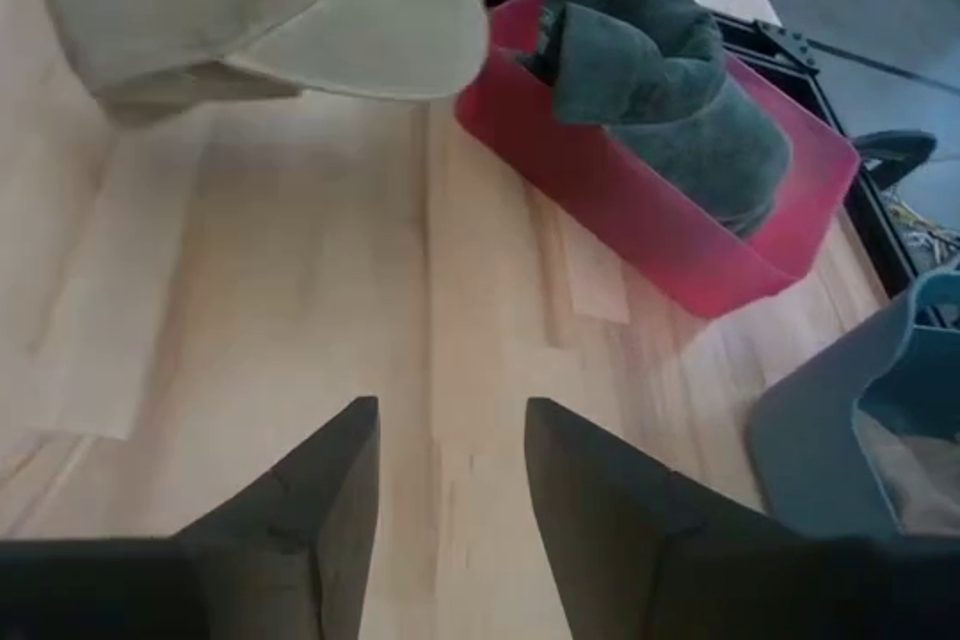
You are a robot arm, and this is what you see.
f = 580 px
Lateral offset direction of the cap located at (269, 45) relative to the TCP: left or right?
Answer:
left
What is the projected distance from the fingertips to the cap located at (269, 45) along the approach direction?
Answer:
14.4 cm
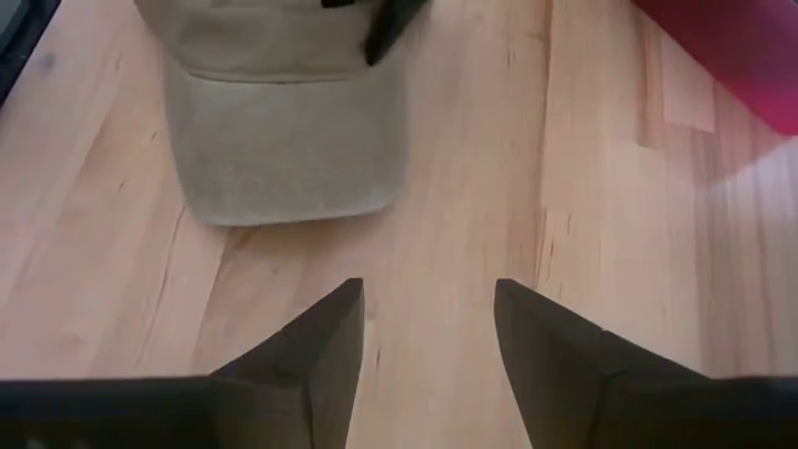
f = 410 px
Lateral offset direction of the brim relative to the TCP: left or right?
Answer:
left
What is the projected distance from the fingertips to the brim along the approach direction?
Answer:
11.5 cm
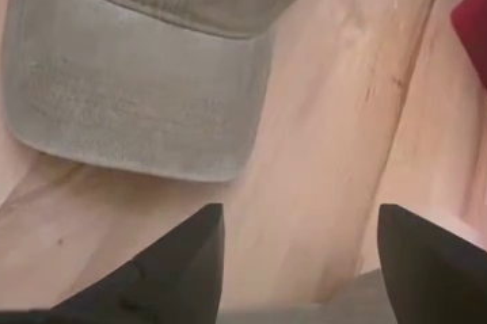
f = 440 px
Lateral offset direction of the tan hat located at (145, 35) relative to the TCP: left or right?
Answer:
left
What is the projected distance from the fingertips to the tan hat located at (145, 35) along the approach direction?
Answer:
11.5 cm
